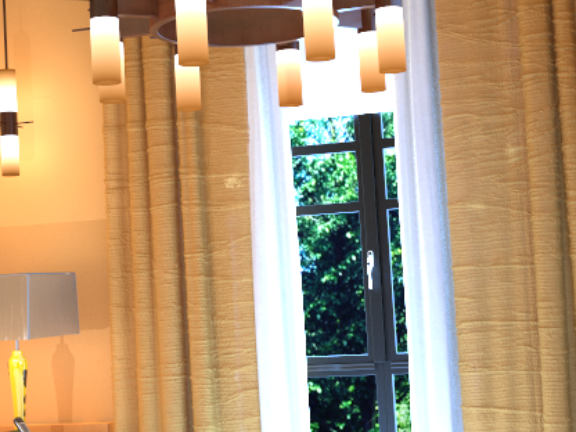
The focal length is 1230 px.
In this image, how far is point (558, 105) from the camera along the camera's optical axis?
5.36 meters

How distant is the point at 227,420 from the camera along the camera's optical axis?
19.0ft

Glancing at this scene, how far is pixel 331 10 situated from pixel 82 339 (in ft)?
10.3

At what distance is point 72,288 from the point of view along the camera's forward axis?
592cm

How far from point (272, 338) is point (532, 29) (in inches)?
72.2

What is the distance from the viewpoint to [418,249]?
5.61m

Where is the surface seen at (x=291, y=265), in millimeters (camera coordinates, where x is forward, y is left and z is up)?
(5772, -16, -230)

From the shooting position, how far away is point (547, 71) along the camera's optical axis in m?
5.34

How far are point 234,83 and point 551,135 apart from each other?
4.96 ft

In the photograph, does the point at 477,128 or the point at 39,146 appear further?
the point at 39,146

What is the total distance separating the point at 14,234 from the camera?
631 centimetres

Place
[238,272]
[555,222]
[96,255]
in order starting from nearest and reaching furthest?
[555,222], [238,272], [96,255]

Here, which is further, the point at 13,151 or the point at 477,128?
the point at 13,151

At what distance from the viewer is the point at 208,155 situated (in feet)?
19.2

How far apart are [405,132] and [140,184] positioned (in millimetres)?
1292

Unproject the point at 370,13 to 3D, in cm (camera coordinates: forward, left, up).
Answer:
(416, -28, 69)

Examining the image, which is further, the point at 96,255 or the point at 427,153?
the point at 96,255

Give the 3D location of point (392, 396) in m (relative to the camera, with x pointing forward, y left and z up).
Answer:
(5.97, -0.51, -0.87)

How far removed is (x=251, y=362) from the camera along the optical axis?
5.76m

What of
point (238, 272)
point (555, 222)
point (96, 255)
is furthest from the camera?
point (96, 255)

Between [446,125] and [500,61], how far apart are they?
0.37 meters

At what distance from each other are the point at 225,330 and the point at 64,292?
0.78 meters

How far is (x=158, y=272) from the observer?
19.1 feet
